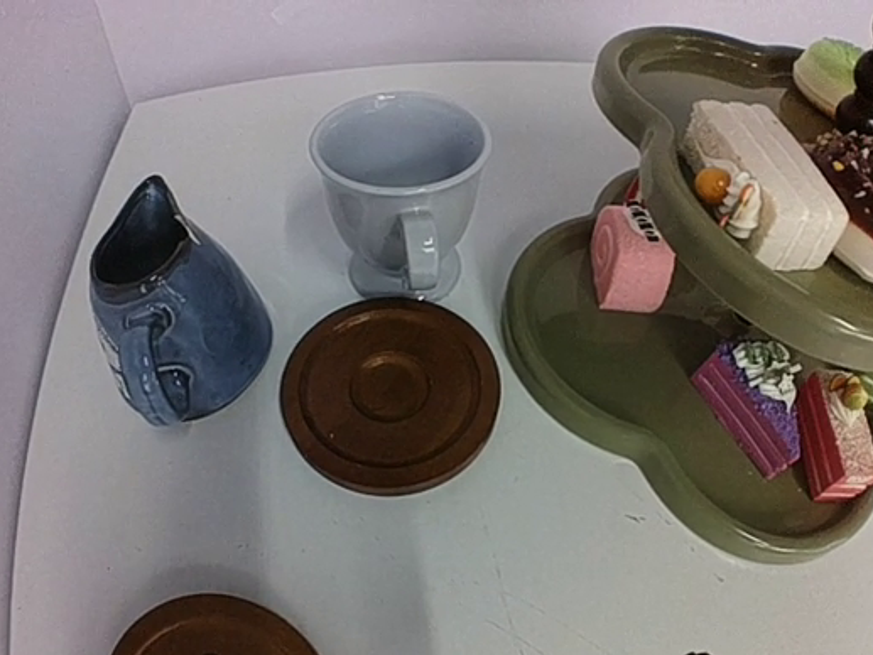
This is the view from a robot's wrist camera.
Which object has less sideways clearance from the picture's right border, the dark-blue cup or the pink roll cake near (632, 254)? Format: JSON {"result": "the pink roll cake"}
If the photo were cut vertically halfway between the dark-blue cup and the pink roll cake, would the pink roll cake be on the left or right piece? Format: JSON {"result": "right"}
